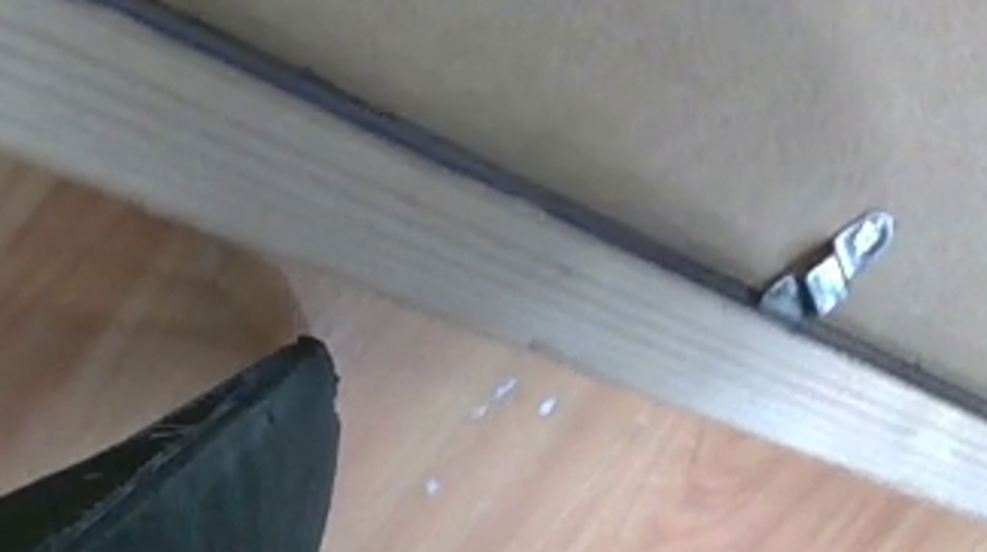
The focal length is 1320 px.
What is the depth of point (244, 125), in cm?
13.1
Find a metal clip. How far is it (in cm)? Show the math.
Pixel: (809, 292)
Edges: (775, 317), (891, 229)
Span in pixels = √((891 - 775)² + (317 - 229)²) = 146 px
True span ≈ 2.2 cm
Distance from the camera = focal length × true span / span in pixels = 1320 × 2.2 / 146 = 19.9 cm
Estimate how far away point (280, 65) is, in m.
0.14
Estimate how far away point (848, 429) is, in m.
0.20
